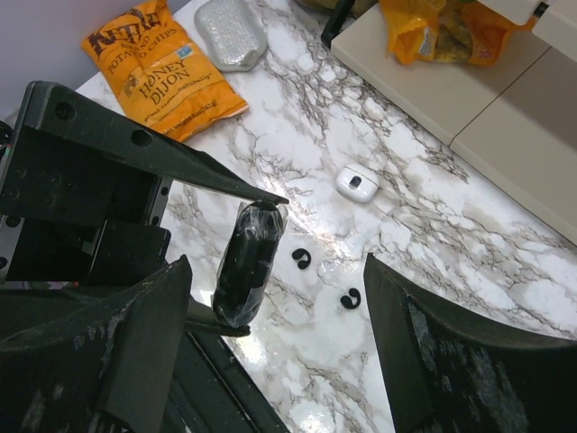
Give the depth of the spot at (x=442, y=310) relative to the camera.
A. 4 cm
B. 6 cm
C. 9 cm
D. 13 cm
=> C
Give the depth of the spot at (x=181, y=290) relative to the camera.
A. 8 cm
B. 39 cm
C. 13 cm
D. 23 cm
=> C
Give the depth of the spot at (x=548, y=188) relative to the camera.
A. 70 cm
B. 195 cm
C. 42 cm
D. 117 cm
=> C
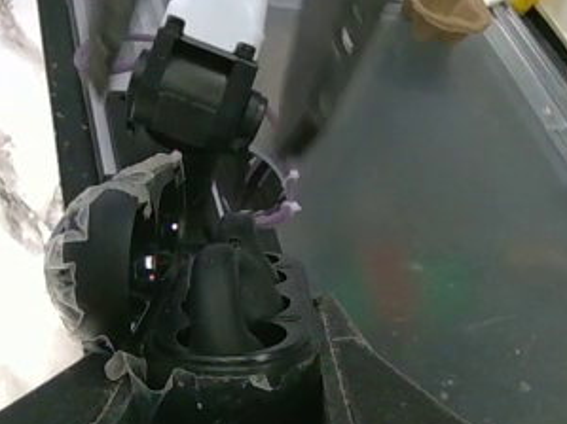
Give the depth of the spot at (x=344, y=407) relative to the camera.
A. 9 cm
B. 5 cm
=> A
Give the depth of the spot at (x=357, y=199) relative to the camera.
A. 34 cm
B. 127 cm
C. 65 cm
=> C
Give the depth of the spot at (x=31, y=330) relative to the camera.
A. 114 cm
B. 73 cm
C. 47 cm
=> C
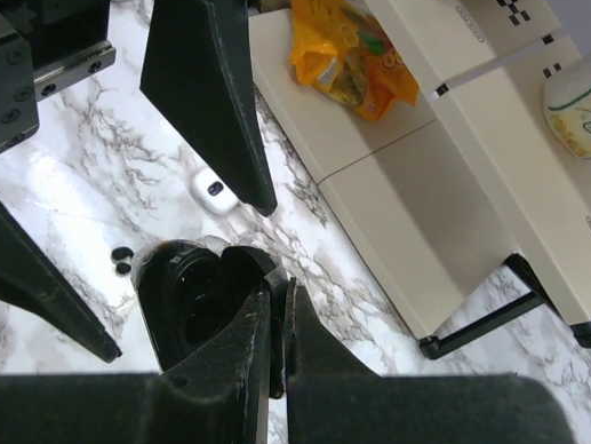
Give the depth of the spot at (x=586, y=312) relative to the camera.
A. 12 cm
B. 37 cm
C. 21 cm
=> B
Give the depth of the spot at (x=174, y=261) relative to the camera.
A. 7 cm
B. 13 cm
=> B
Give the depth of the spot at (x=545, y=36) relative to the camera.
A. 49 cm
B. 107 cm
=> A
